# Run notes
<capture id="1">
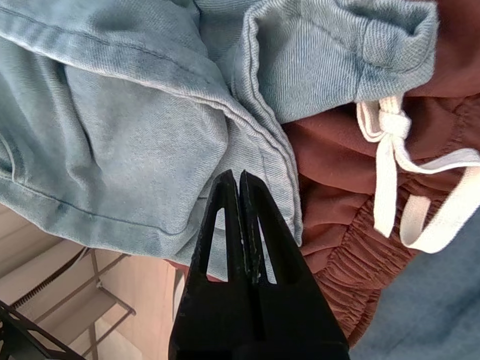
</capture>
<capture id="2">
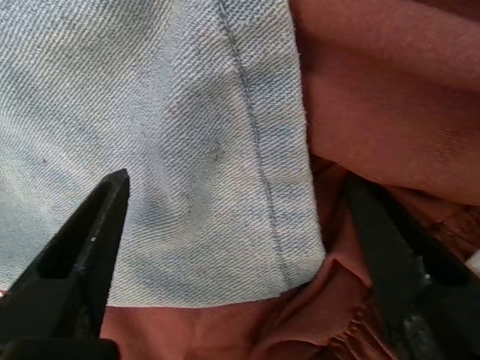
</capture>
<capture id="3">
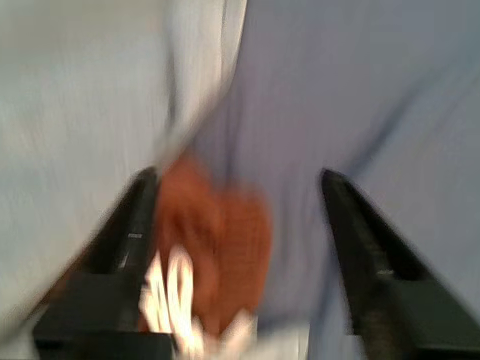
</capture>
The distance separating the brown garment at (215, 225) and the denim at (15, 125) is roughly 13 centimeters.
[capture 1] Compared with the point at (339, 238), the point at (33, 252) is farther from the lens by 122 centimeters.
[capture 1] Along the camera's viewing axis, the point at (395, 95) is 15 centimeters out.
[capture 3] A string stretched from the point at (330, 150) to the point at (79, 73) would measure 18 centimeters.
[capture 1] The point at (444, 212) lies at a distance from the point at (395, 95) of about 6 centimeters.
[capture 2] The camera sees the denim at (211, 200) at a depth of 12 centimeters.
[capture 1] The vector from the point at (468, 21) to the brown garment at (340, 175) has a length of 9 centimeters.
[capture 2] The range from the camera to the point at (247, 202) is 11 centimeters.
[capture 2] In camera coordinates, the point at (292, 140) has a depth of 10 centimeters.
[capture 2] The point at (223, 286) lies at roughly 13 centimeters from the camera.
